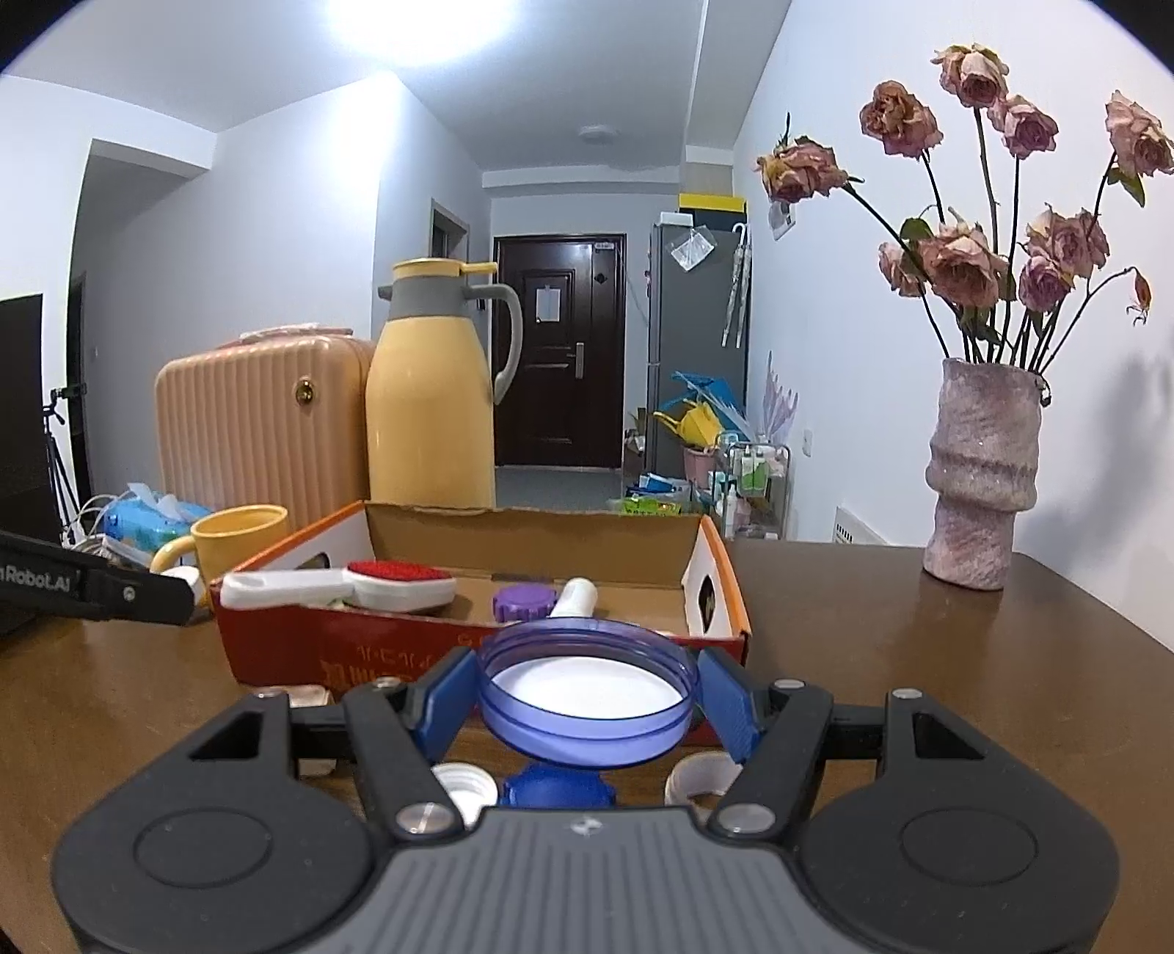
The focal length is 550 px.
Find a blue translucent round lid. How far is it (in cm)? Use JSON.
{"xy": [580, 693], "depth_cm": 14.0}
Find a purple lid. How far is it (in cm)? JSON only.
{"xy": [523, 601], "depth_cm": 42.2}
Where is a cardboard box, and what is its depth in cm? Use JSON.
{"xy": [662, 574], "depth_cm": 49.0}
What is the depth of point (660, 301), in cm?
285.8
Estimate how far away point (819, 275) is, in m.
1.60
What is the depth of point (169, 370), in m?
0.50
